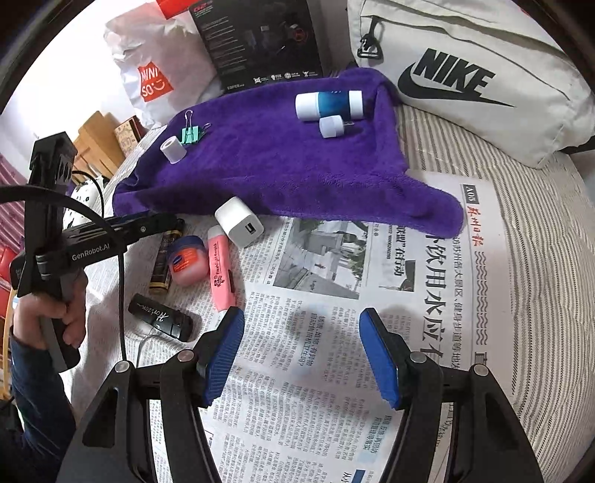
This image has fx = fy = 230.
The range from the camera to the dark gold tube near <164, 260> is 7 in.
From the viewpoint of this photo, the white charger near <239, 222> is 6 in away.
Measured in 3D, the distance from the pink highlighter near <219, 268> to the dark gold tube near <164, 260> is 3 in.
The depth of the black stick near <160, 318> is 6 in.
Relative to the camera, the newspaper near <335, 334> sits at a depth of 5 in.
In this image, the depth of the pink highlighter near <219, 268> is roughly 6 in.
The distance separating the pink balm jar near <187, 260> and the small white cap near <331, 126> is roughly 7 in.
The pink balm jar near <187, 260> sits 6 in from the camera.
